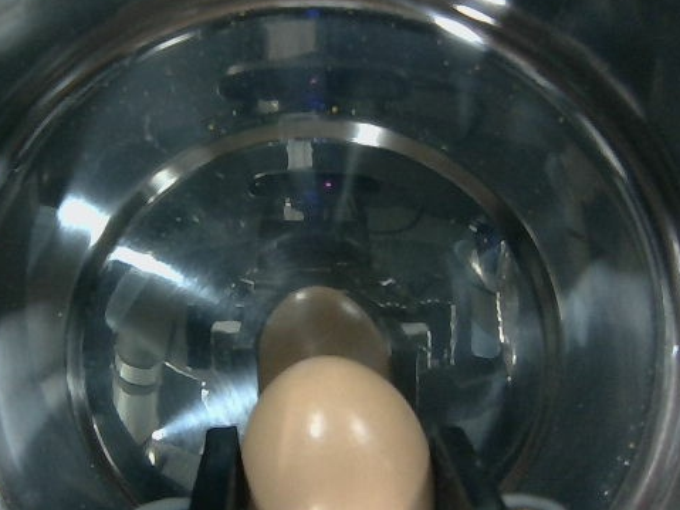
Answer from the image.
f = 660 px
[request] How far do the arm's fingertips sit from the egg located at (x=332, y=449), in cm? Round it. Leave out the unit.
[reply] 4
